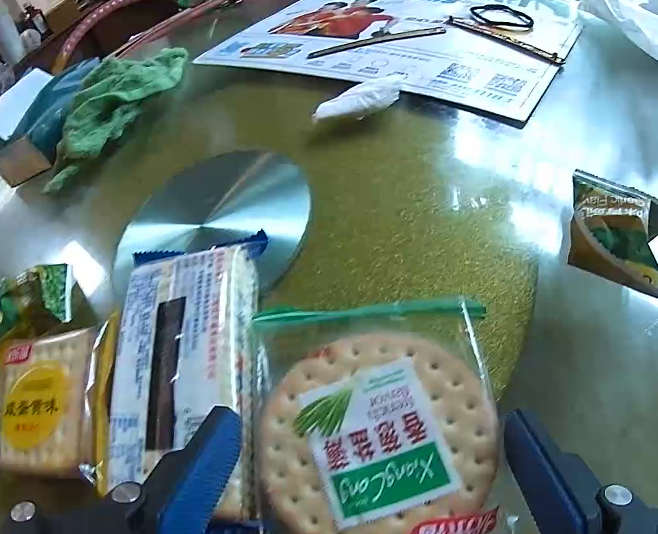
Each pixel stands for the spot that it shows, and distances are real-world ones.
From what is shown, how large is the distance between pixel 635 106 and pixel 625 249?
16.5cm

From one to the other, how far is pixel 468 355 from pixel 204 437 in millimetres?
82

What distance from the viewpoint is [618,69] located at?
223 mm

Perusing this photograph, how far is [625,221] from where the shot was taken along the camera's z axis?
0.387 ft

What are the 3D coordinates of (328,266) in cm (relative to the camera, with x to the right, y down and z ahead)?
(0.0, 0.0, 17.8)

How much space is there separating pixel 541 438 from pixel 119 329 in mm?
163

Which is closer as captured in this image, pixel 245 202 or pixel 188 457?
pixel 188 457

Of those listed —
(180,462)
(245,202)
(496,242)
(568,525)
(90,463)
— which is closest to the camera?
(568,525)

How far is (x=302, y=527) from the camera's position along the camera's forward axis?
3.84 inches

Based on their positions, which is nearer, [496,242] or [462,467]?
[462,467]

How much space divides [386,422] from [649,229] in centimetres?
12.2

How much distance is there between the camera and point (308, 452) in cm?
11.0

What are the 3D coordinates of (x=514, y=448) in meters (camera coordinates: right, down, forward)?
(0.051, 0.049, 0.093)

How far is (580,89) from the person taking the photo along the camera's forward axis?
21.4 cm

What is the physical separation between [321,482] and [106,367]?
10.2 centimetres

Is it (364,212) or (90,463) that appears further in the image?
(364,212)

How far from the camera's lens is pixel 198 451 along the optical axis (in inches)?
3.51

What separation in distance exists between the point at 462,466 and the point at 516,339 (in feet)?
0.205

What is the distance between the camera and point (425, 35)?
28.4cm

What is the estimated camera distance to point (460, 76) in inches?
9.33

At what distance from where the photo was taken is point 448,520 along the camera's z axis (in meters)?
0.090

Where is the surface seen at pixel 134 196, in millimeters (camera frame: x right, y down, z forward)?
(-133, -50, 247)

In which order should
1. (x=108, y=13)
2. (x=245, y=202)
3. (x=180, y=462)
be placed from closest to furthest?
(x=180, y=462), (x=245, y=202), (x=108, y=13)
